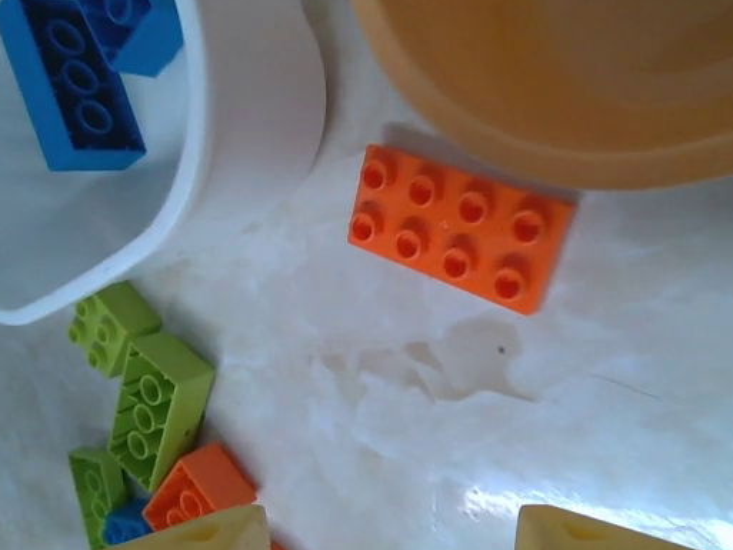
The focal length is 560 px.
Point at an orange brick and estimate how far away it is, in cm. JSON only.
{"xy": [460, 229], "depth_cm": 15.8}
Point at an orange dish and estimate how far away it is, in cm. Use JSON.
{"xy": [575, 86], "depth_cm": 13.8}
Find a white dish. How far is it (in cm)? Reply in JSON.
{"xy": [253, 115], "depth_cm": 14.1}
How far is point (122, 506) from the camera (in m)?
0.289
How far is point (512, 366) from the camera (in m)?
0.171
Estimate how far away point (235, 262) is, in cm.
22.1
